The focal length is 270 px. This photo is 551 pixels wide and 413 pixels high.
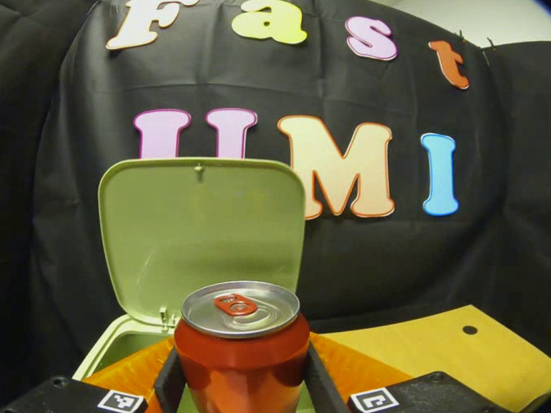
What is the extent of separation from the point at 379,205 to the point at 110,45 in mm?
925

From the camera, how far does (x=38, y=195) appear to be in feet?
1.55

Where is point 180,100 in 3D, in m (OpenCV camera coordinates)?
(-0.222, -0.295, 0.544)

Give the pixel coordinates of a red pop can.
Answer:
(241, 370)

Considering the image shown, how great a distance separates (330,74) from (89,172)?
0.70m

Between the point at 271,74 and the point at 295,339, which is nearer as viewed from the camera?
the point at 295,339

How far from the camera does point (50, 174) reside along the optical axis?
0.49 metres

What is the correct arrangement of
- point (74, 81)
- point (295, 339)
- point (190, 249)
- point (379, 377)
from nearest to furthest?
1. point (379, 377)
2. point (295, 339)
3. point (190, 249)
4. point (74, 81)

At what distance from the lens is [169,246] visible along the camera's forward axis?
0.21 meters

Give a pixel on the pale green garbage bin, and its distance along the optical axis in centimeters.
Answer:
(132, 341), 20.6 centimeters

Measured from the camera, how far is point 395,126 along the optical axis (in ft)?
2.11

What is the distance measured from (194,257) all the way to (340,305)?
625mm

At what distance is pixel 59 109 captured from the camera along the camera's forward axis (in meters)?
0.48

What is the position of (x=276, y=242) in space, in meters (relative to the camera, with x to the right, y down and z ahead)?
(0.001, 0.036, 0.226)

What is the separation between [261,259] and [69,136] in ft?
2.16

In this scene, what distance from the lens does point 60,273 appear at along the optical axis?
1.745ft

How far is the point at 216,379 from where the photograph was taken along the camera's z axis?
0.279ft

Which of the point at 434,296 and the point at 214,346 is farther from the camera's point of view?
the point at 434,296

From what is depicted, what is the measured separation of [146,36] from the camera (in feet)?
1.66
